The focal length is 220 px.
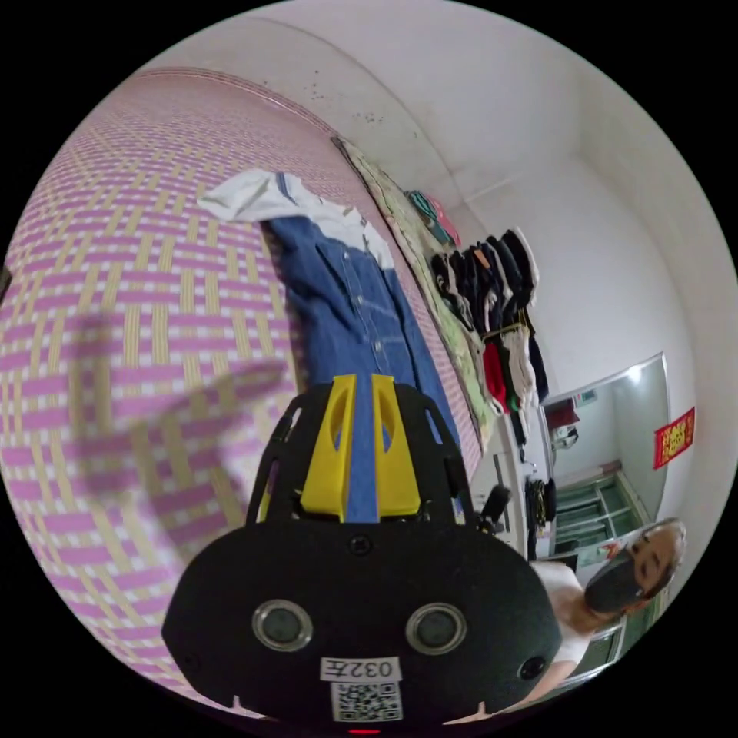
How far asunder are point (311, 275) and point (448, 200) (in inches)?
88.79

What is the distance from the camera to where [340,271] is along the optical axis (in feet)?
1.24

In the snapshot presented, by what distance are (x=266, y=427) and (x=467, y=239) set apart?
2.38 m

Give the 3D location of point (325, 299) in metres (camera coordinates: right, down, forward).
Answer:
(-0.063, -0.105, 0.278)

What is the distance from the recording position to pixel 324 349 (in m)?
0.26

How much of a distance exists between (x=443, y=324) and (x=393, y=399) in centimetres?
70.5

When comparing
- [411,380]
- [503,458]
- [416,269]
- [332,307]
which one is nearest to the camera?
[332,307]

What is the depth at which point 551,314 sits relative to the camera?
1.43m

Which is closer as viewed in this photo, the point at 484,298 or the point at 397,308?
the point at 397,308

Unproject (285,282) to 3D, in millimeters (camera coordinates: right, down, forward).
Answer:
(-117, -127, 263)

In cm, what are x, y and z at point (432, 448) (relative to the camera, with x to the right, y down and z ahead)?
(2.3, 2.7, 8.1)

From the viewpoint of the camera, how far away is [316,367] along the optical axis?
0.26 metres

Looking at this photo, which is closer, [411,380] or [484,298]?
[411,380]

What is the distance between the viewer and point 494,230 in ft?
5.28

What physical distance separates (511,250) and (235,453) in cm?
109.1

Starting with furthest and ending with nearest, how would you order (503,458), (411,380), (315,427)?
(503,458), (411,380), (315,427)

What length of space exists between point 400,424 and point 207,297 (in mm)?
223

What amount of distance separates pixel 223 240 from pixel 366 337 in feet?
0.83

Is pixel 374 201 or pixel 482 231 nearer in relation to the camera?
pixel 374 201

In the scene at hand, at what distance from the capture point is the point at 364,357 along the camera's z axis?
0.34 m

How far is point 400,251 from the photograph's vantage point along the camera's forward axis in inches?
30.70

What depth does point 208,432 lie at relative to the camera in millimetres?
150

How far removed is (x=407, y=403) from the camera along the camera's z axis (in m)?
0.10
